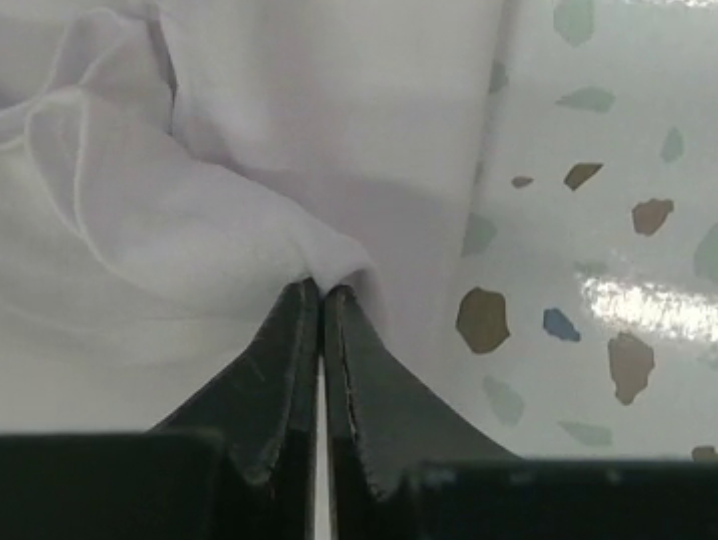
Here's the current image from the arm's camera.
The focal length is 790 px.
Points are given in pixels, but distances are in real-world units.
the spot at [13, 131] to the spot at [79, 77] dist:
2.5 centimeters
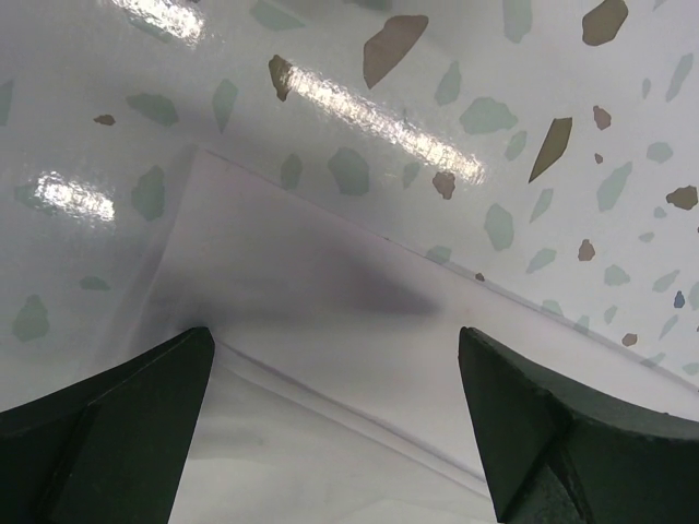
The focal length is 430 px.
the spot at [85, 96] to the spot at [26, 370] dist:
9.3 centimeters
